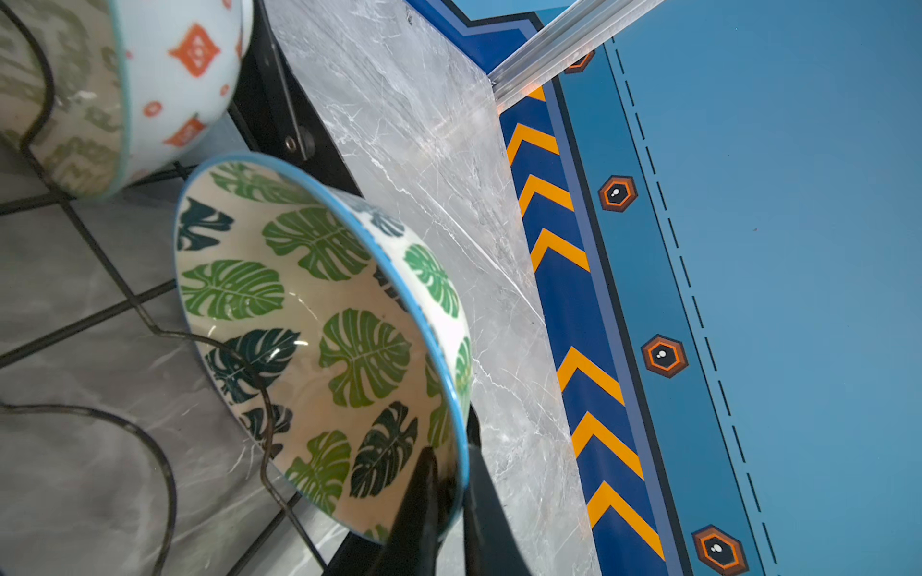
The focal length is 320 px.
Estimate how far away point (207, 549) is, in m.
0.126
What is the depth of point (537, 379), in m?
0.357
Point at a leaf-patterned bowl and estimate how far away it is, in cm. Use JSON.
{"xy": [309, 279], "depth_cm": 13.1}
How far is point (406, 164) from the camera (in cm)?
27.6
